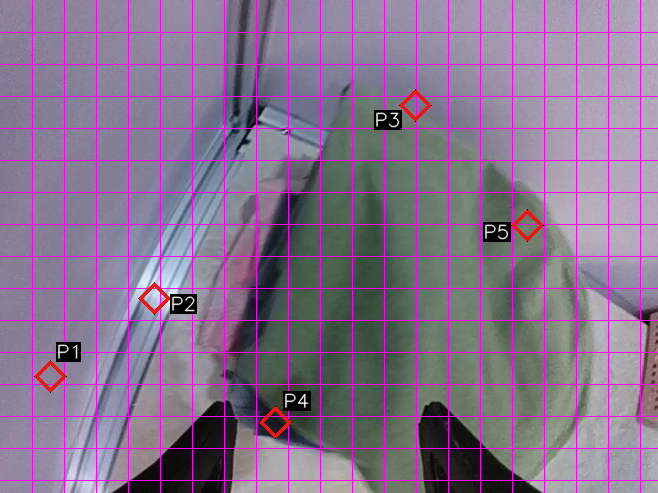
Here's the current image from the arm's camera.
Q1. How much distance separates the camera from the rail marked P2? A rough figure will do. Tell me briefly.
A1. The rail marked P2 sits 281 millimeters from the camera.

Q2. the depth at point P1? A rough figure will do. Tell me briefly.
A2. Point P1 sits 166 millimeters from the camera.

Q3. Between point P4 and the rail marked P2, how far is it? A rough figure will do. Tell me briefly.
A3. The rail marked P2 and point P4 are 165 millimeters apart.

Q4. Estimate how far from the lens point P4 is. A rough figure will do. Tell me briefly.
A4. From where the picture was taken, point P4 is about 184 millimeters away.

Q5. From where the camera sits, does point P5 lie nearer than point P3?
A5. Yes.

